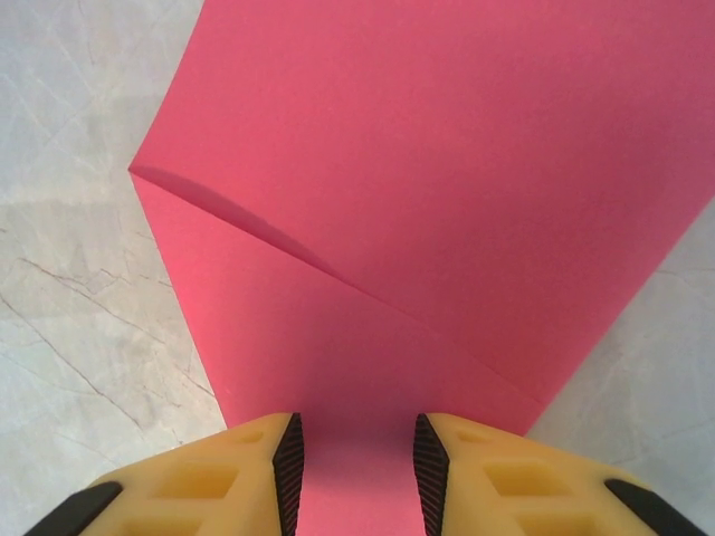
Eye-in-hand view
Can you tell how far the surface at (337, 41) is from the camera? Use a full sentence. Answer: The distance from the camera to the surface at (337, 41) is 7.8 cm.
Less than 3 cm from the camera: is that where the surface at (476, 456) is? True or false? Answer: False
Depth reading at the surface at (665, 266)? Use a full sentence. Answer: From the viewpoint of this photo, the surface at (665, 266) is 7.3 cm away.
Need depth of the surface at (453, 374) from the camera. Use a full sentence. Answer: The image puts the surface at (453, 374) at a depth of 8.5 cm.
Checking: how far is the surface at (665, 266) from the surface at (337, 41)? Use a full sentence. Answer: The surface at (337, 41) lies at a distance from the surface at (665, 266) of about 6.9 cm.
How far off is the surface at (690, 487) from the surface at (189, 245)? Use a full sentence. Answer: The 3D distance between the surface at (189, 245) and the surface at (690, 487) comes to 10.9 cm.
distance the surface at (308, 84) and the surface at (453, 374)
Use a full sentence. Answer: The real-world distance between the surface at (308, 84) and the surface at (453, 374) is approximately 6.2 cm.
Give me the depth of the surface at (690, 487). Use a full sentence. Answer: The scene depth at the surface at (690, 487) is 7.9 cm.
